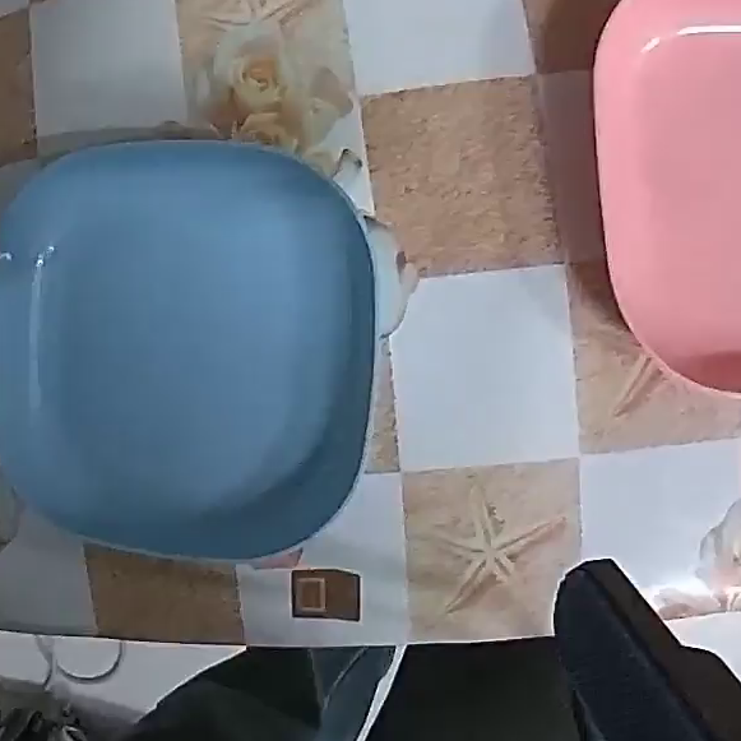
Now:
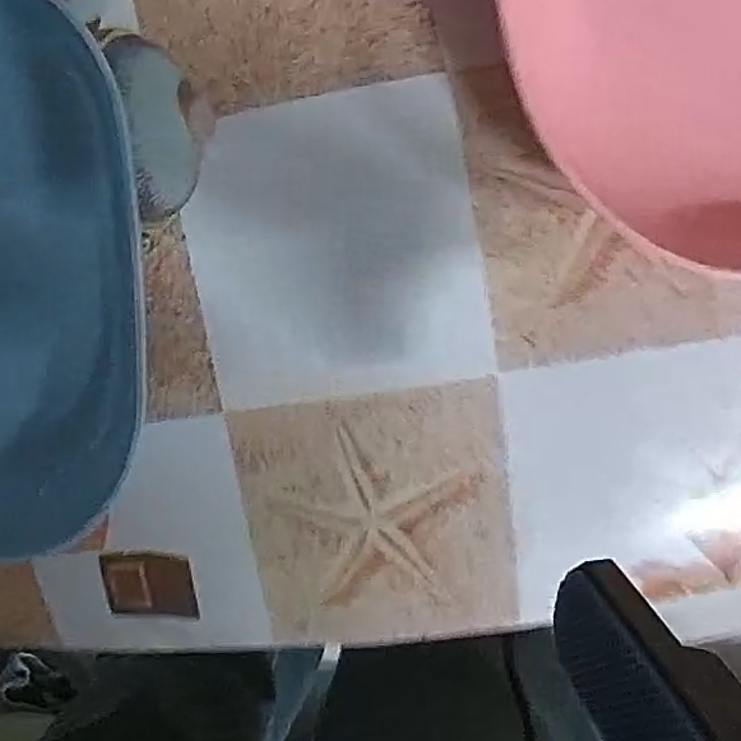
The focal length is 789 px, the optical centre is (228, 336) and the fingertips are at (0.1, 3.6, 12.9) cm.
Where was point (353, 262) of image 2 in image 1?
[496, 380]
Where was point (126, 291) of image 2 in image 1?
[360, 389]
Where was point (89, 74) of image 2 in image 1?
[352, 243]
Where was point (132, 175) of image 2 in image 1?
[367, 310]
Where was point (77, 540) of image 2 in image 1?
[277, 558]
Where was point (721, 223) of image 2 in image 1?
[725, 365]
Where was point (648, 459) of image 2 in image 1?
[669, 519]
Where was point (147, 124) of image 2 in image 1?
[375, 277]
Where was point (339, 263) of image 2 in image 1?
[487, 380]
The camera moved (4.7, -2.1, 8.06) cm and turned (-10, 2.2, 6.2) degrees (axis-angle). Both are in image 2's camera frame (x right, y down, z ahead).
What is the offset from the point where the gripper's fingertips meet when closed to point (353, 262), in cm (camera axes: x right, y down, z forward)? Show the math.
Same point in image 1: (496, 380)
Lens distortion: too large to triangulate
Depth by eye ≈ 14.9 cm
Right of the camera = (x − centre x) × depth ÷ focal length = (353 − 228) × 14.9 ÷ 789 = 2.4 cm
Down from the camera = (y − centre y) × depth ÷ focal length = (262 − 336) × 14.9 ÷ 789 = -1.4 cm
From the fingertips = (right, down, depth) − fingertips = (2.4, -1.4, 14.9) − (0.1, 3.6, 12.9) = (2.3, -5.0, 2.0) cm
Between the fingers? no
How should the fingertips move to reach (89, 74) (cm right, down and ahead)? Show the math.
Same point in image 1: (352, 243)
Lens distortion: small
Without the rotation = (352, 243) rotated by (10, -2.2, -6.2) degrees = (307, 88)
Shift in x = 307 − 89 = 218 px
Pixels from centre = 307 − 228 = 79 px
Depth = (focal length × move right − pixels from centre × move ahead) ÷ shift = (789 × 4.7 − 79 × 8.06) ÷ 218 = (3708.3 − 636.74) ÷ 218 = 3071.56 ÷ 218 = 14.1 cm
Right of the camera ≈ -2.6 cm
Down from the camera ≈ -4.9 cm
From the fingertips = (right, down, depth) − fingertips = (-2.6, -4.9, 14.1) − (0.1, 3.6, 12.9) = (-2.7, -8.5, 1.2) cm
Between the fingers? no
